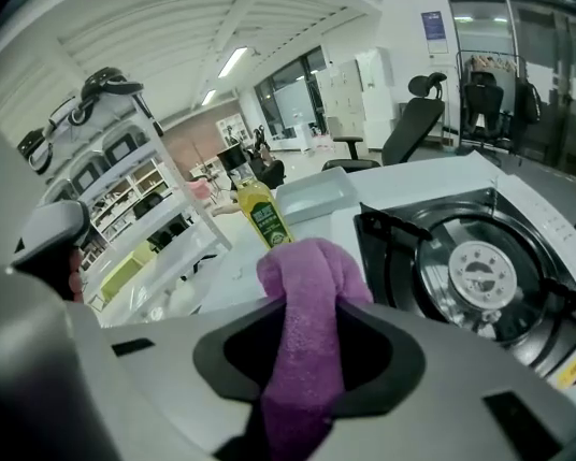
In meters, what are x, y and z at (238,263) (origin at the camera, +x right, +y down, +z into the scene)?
(-0.106, 0.071, 0.342)

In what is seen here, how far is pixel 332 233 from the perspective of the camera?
0.639 feet

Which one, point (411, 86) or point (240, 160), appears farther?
point (411, 86)

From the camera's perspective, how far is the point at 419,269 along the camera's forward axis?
0.367 feet

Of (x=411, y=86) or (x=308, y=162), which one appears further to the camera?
(x=308, y=162)

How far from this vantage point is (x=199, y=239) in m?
1.31

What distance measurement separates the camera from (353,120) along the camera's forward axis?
2.40 metres

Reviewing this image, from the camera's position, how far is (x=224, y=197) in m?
3.84

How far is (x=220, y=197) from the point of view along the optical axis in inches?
154.22

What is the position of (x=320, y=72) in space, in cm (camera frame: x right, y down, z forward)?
(50.2, -289.5, 216.5)

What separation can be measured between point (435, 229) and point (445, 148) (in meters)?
2.92

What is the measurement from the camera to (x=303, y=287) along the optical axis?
0.09 m

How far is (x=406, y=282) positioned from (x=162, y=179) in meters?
6.48

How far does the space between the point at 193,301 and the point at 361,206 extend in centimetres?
200.2

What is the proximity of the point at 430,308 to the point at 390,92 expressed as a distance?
2.98 meters

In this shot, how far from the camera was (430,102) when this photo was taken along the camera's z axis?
516mm

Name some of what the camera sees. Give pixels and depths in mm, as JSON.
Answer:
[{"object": "purple cloth", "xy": [311, 263], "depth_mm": 98}, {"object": "yellow bottle", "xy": [262, 215], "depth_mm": 232}]

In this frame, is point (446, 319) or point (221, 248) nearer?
point (446, 319)
